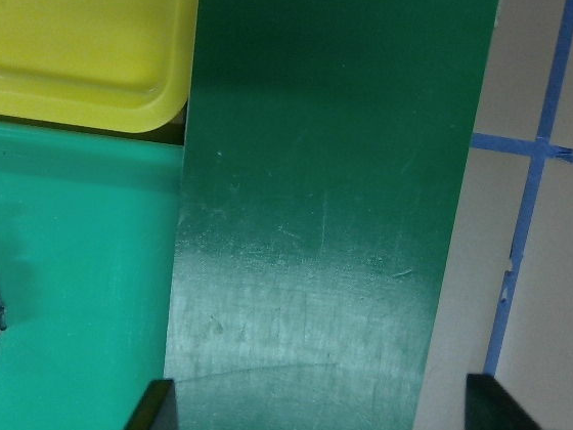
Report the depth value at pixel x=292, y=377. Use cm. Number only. 27.3
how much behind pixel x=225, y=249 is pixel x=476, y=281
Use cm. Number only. 8.7
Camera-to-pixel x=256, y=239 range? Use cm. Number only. 25.7
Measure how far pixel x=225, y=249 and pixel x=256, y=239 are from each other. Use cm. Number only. 1.8
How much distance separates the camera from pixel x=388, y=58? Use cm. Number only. 24.3
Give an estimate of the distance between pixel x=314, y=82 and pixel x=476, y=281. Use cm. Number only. 19.7
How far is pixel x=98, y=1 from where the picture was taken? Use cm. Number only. 29.5
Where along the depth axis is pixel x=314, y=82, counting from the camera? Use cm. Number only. 24.4
